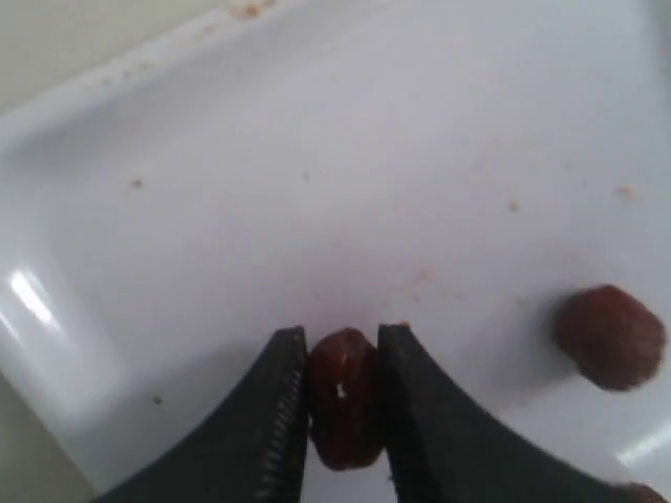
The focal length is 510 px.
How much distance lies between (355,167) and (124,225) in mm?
58

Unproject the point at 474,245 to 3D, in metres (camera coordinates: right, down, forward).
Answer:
(0.039, 0.005, 0.142)

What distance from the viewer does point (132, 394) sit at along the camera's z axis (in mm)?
130

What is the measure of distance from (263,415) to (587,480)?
0.045 metres

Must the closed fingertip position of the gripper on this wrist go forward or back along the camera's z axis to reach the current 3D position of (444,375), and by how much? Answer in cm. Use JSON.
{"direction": "back", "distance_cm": 2.7}

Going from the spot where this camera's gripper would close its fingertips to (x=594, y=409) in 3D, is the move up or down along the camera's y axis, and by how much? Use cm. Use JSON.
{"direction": "down", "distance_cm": 2.4}

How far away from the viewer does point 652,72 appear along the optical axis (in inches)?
5.60

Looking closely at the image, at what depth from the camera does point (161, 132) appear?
0.398 feet

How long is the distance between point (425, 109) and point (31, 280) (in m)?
0.102

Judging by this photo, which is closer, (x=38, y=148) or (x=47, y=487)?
(x=38, y=148)

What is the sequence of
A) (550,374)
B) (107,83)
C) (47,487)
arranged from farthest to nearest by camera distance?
(550,374) → (47,487) → (107,83)

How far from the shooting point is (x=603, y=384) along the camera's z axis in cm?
14.0

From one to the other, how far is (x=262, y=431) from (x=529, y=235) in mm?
99

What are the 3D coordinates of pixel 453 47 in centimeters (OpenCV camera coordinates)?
(3.0, -4.5, 13.1)

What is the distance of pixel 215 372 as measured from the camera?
0.135 m

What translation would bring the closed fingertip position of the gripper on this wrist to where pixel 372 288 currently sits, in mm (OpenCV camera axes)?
(9, -15, 19)

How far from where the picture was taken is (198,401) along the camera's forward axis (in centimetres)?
13.6

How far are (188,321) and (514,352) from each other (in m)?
0.093

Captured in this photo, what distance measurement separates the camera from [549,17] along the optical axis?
0.439 feet

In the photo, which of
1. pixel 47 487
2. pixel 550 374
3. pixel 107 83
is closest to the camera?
pixel 107 83

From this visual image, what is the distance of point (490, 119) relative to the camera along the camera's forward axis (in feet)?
0.448

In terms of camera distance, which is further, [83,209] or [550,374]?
[550,374]

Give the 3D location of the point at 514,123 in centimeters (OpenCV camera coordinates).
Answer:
(4.8, -2.8, 13.8)

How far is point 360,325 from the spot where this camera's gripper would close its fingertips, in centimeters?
2.2

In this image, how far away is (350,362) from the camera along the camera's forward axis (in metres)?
0.109
